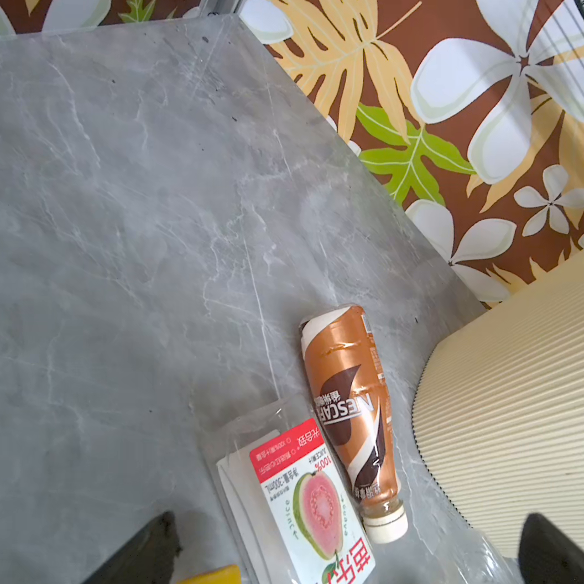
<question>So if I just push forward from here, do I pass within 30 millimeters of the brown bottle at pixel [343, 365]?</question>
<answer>nope</answer>
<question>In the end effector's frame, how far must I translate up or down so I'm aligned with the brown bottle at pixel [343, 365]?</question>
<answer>down 58 millimeters</answer>
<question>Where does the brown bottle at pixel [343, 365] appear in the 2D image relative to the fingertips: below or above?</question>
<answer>above</answer>
